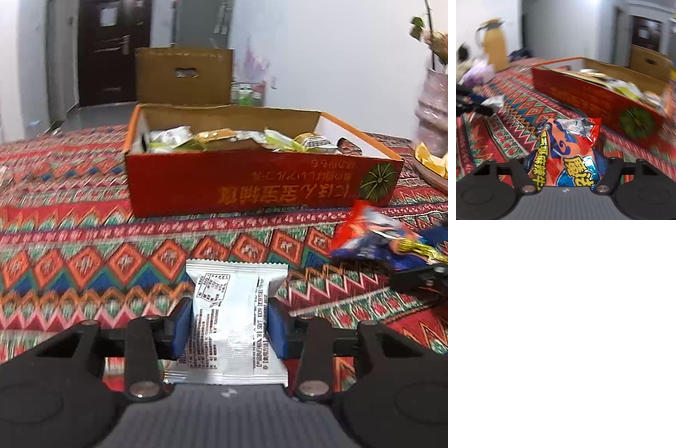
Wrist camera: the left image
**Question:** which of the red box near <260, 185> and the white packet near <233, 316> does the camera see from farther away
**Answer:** Ranking the red box near <260, 185> and the white packet near <233, 316> by depth, the farther comes out as the red box.

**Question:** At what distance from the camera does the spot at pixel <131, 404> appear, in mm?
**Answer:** In camera coordinates, the spot at pixel <131, 404> has a depth of 53 mm.

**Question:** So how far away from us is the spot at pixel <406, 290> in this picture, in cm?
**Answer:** The z-distance from the camera to the spot at pixel <406, 290> is 21.6 cm.

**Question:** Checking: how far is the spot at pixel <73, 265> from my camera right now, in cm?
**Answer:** From the lens, the spot at pixel <73, 265> is about 21.8 cm away.

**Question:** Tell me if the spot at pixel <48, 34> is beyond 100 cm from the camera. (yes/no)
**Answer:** Yes.

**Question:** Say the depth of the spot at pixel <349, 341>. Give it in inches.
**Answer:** The depth of the spot at pixel <349, 341> is 3.4 in.

